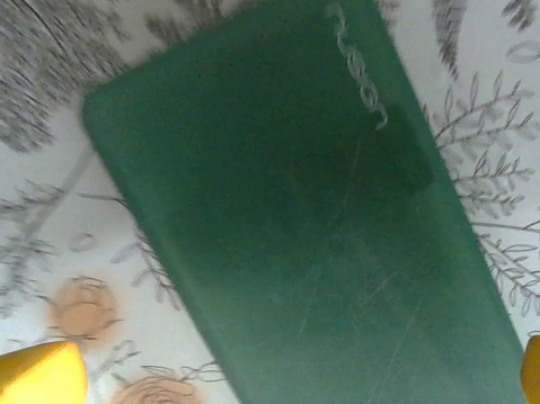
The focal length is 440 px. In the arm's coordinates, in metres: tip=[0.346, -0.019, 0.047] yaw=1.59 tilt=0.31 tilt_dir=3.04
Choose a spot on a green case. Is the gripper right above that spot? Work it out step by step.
Green case: at (318, 263)
Spot straight below the gripper: (297, 300)
Gap right in the image: about 0.005 m
Gap up in the image: about 0.011 m
Image right, in the arm's axes = (cos(yaw), sin(yaw)) = (cos(1.59), sin(1.59)) = (-0.019, 1.000)
Image up, in the arm's axes = (-sin(yaw), cos(yaw)) = (-1.000, -0.019)
Move = gap right * image right + gap up * image up = 0.005 * (-0.019, 1.000) + 0.011 * (-1.000, -0.019) = (-0.011, 0.005) m
New position = tip + move = (0.346, -0.019) + (-0.011, 0.005) = (0.335, -0.014) m
Length of the move = sqrt((-0.011)^2 + 0.005^2) = 0.012 m
Lined up (within 0.02 m)? 0.012 < 0.02, so yes
